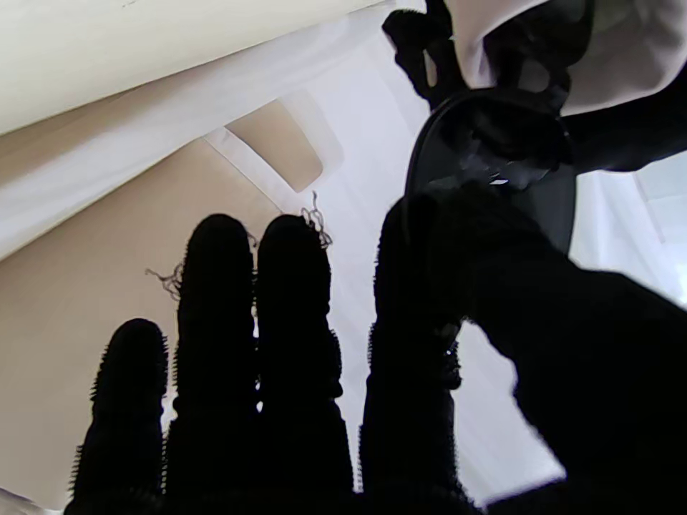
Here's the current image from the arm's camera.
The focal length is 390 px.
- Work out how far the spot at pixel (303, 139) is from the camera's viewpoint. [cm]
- around 54.0 centimeters
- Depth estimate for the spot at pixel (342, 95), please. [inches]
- around 23.1 inches
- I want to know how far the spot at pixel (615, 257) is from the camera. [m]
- around 0.860 meters
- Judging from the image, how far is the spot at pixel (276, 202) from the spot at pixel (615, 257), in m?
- around 0.763 meters
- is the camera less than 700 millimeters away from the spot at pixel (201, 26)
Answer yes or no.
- yes
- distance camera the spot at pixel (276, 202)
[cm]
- around 48.8 centimeters
